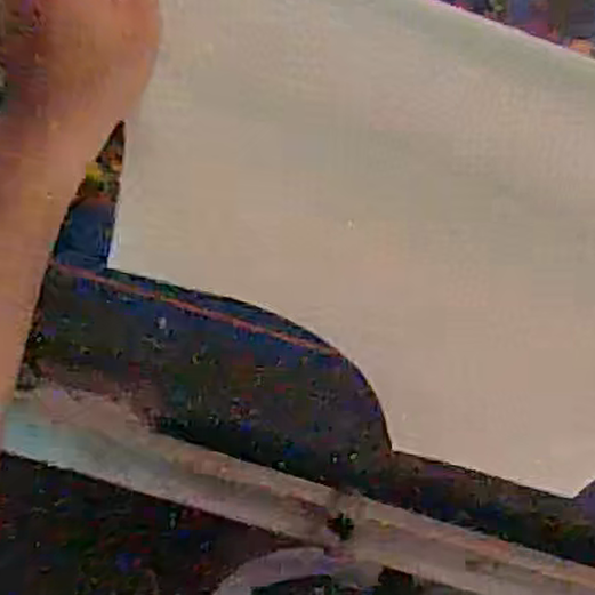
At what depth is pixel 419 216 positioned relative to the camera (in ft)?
1.699

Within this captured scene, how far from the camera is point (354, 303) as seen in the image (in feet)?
1.741

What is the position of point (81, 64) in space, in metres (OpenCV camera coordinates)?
(-0.108, -0.119, 0.453)

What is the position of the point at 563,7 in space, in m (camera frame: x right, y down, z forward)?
(0.172, -0.185, 0.512)

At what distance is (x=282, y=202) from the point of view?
525 millimetres

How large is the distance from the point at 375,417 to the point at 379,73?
0.215 meters

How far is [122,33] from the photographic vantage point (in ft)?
1.508

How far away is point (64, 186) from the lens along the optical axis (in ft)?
1.529

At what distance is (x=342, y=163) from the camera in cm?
51.8

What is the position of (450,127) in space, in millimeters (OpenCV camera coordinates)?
(96, -105, 501)

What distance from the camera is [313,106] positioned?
509 mm

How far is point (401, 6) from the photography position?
48.3 cm

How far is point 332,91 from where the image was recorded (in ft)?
1.659
